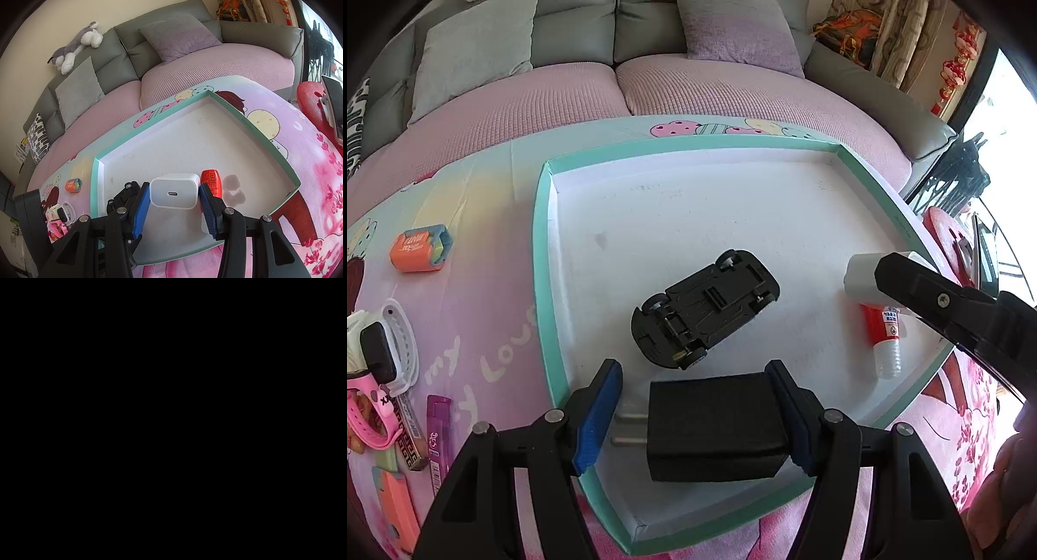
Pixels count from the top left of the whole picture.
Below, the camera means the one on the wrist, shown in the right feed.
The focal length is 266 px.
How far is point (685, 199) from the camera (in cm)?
18.1
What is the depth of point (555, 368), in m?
0.098
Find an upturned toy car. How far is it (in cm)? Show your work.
Position in the image: (704, 308)
Opposite edges: (682, 280), (724, 339)
Size in pixels = √((724 − 682)² + (339 − 280)²) = 72 px
True size ≈ 3.3 cm
Depth = focal length × true size / size in pixels = 266 × 3.3 / 72 = 12.2 cm
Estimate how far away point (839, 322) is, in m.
0.153
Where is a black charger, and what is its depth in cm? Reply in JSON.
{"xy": [717, 426], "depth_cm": 8.9}
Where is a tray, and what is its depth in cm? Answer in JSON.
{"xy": [544, 276], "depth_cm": 11.6}
